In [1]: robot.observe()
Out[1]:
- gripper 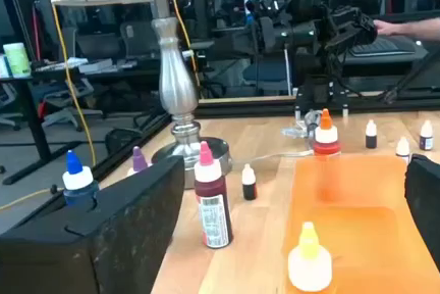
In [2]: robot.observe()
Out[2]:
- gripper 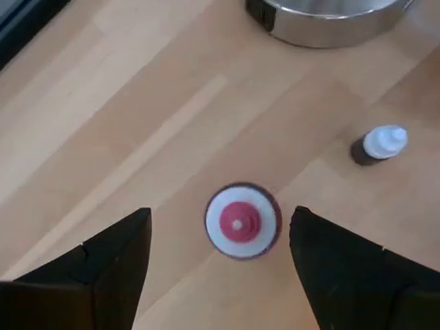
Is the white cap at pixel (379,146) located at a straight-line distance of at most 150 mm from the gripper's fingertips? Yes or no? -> Yes
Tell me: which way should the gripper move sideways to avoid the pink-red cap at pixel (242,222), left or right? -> Left
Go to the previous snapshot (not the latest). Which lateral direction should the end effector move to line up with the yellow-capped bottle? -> Right
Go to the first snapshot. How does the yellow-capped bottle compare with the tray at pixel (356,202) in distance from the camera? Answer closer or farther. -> Closer
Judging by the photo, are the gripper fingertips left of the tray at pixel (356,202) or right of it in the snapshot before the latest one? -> Left
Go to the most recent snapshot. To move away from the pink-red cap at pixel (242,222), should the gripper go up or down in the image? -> Up
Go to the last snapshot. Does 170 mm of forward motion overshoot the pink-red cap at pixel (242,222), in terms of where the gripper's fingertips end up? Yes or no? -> Yes
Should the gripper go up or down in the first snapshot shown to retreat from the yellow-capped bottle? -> Up
